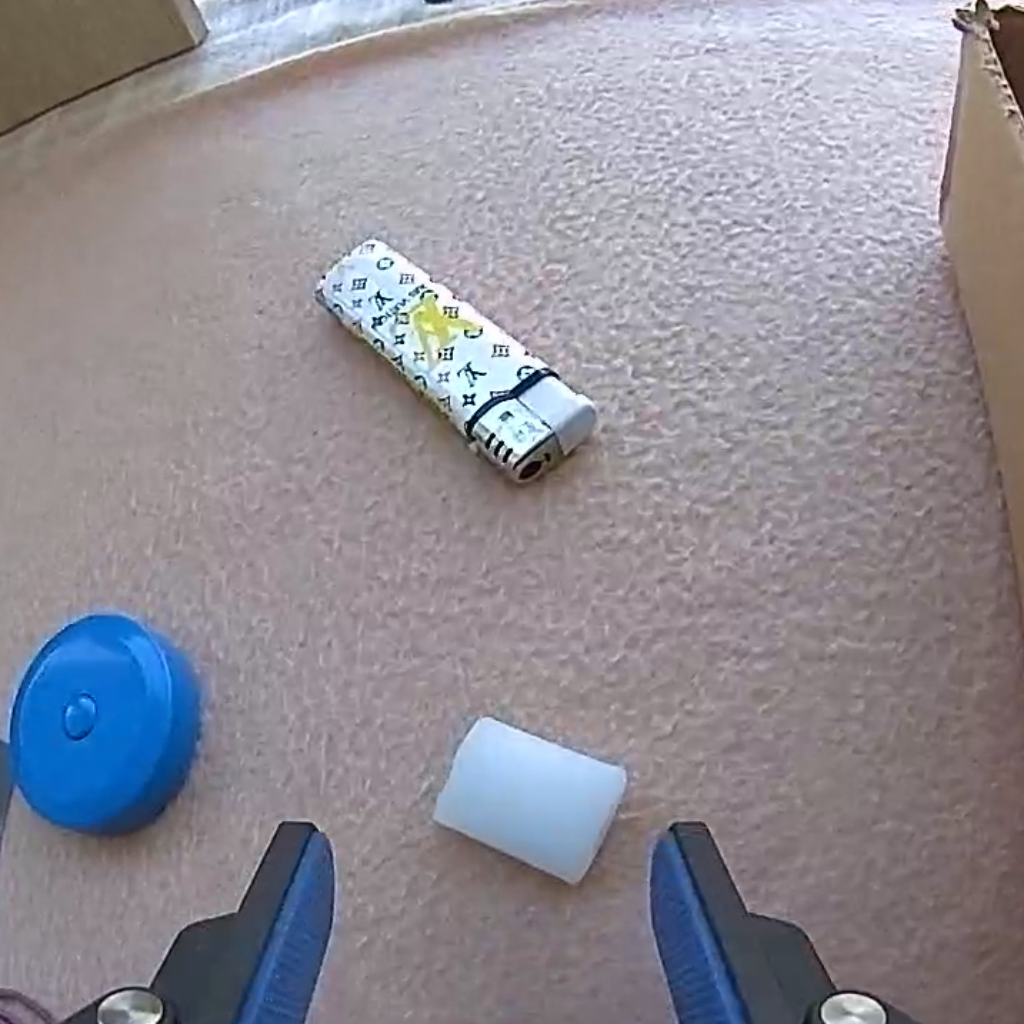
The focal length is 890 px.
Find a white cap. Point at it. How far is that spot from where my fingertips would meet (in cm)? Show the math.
Where the fingertips would meet: at (495, 866), depth: about 12.9 cm
White cap: at (531, 800), depth: about 15.5 cm
Forward = object depth - fingertip depth = 15.5 - 12.9 = 2.6 cm
Right of the fingertips: about 0.7 cm
Down from the fingertips: about -0.5 cm
Total distance = sqrt(forward^2 + right^2 + down^2) = sqrt(2.6^2 + 0.7^2 + (-0.5)^2) = 2.7 cm
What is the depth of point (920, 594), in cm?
15.1
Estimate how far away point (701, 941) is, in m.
0.09
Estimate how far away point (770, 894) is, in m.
0.14
